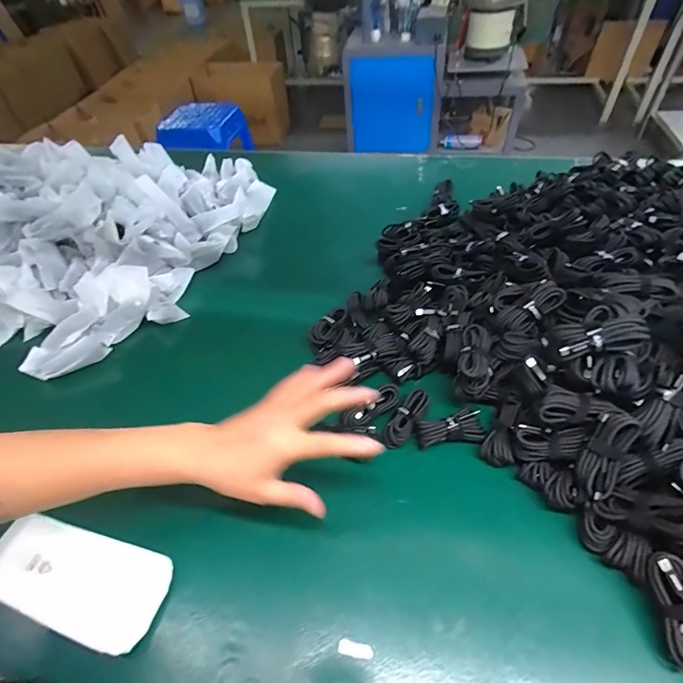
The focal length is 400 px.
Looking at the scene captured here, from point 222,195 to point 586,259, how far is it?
65.0 centimetres

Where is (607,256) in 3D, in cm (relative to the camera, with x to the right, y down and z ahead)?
(36.4, -11.6, 55.1)

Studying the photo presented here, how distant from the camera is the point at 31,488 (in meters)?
0.324

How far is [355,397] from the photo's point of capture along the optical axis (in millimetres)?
376

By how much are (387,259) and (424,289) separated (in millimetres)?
135

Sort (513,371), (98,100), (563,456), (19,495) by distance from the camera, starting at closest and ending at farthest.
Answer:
(19,495)
(563,456)
(513,371)
(98,100)

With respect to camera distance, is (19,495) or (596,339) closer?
(19,495)

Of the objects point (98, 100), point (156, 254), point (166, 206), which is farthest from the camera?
point (98, 100)

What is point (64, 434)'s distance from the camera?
0.350m

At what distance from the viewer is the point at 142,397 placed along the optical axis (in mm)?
635

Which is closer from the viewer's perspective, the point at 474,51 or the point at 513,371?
the point at 513,371

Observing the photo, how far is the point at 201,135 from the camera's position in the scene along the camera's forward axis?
153.0 cm

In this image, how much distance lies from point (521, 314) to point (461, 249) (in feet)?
0.677

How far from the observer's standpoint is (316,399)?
1.221 ft

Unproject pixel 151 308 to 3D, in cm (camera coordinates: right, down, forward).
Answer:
(-28.8, -5.0, 61.2)

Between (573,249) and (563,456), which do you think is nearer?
(563,456)

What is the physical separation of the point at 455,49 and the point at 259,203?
1.903 meters

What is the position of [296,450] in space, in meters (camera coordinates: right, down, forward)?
(-0.040, 0.095, 0.353)

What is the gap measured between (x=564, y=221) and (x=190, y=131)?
1.413 meters

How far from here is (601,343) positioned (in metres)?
0.383

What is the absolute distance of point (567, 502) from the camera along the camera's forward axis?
1.292 ft

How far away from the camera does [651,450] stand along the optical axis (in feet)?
1.230
